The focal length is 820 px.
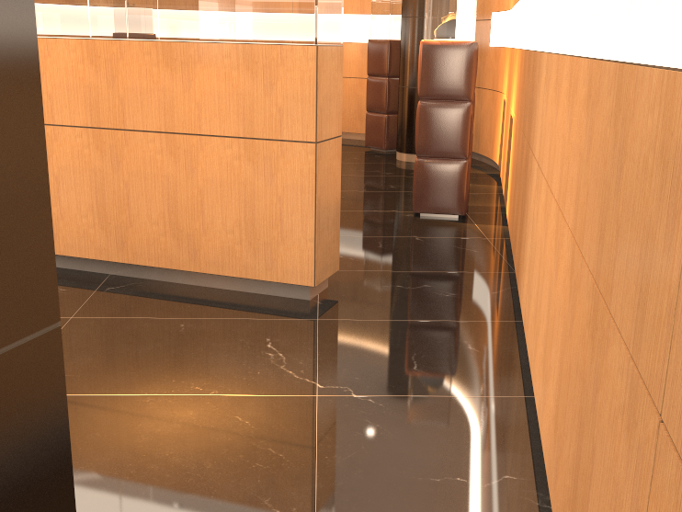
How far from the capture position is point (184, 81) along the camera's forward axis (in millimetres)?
4701

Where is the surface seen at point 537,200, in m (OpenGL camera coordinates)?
(0.92, 0.26, -3.80)

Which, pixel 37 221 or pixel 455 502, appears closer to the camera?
pixel 37 221

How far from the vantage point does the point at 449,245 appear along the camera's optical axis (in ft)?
20.3

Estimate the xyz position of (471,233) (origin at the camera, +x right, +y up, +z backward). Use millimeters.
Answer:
(1066, 186, -6619)

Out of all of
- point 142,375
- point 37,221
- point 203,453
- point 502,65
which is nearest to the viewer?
point 37,221

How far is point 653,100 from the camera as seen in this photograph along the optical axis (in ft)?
4.75

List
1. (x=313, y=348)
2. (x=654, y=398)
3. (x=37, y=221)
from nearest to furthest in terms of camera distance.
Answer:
(x=654, y=398) → (x=37, y=221) → (x=313, y=348)

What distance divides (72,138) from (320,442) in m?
2.88

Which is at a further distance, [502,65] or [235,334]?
[502,65]

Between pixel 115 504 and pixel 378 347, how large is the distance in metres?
1.73

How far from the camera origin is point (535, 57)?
4582 mm

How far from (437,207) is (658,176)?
5.77 metres

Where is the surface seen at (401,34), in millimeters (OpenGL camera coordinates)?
(758, 2779, -10308)

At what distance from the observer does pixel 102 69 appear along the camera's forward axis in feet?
16.0

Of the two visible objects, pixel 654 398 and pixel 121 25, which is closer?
pixel 654 398

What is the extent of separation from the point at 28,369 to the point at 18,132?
44cm

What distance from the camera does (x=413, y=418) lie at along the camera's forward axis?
10.9 feet

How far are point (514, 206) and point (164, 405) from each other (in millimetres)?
3206

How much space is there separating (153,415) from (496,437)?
1376mm

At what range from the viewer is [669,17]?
4.55 feet

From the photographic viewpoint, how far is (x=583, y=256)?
2.22 metres

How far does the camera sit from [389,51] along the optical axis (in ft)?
36.0
